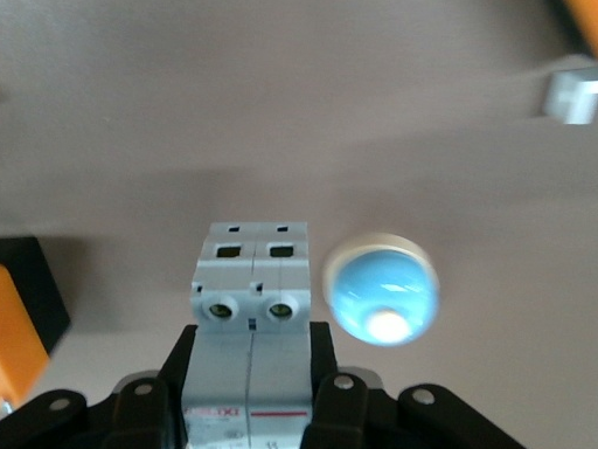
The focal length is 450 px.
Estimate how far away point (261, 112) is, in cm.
23.7
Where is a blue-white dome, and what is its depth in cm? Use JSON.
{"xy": [379, 289], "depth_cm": 24.2}
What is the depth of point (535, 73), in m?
0.216
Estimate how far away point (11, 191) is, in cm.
26.9
